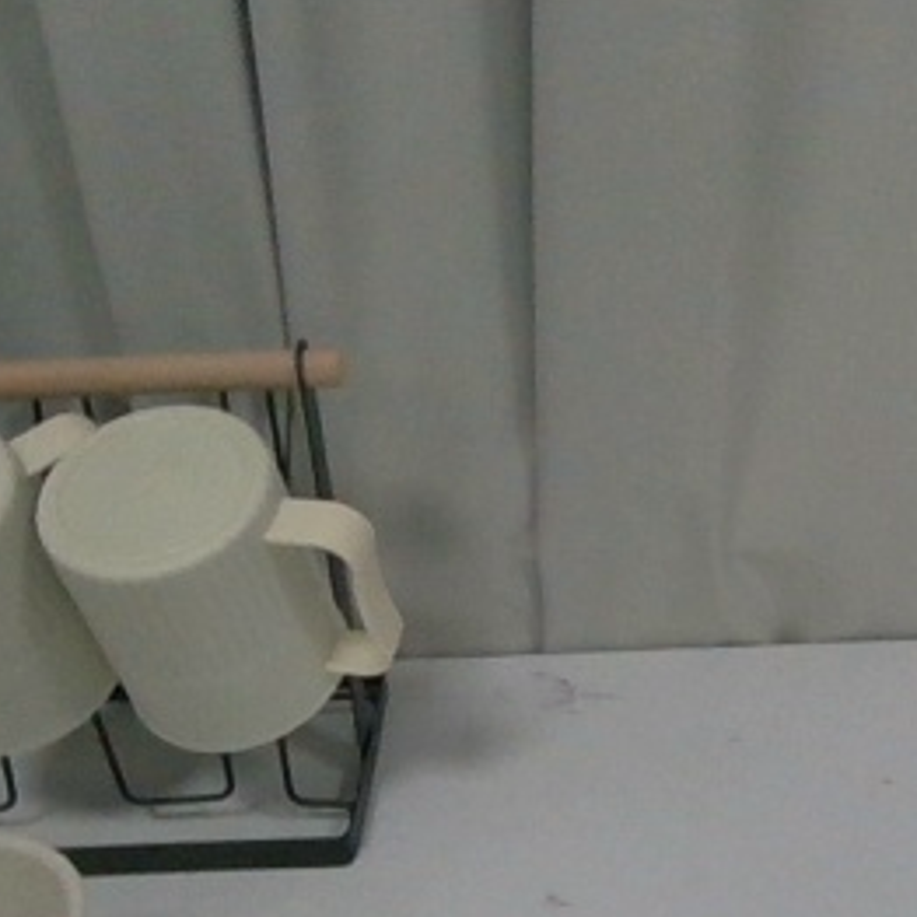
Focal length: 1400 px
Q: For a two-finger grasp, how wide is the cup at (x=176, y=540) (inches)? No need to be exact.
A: Approx. 3 inches.
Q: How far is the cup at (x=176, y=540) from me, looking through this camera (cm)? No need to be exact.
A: Approx. 42 centimetres.
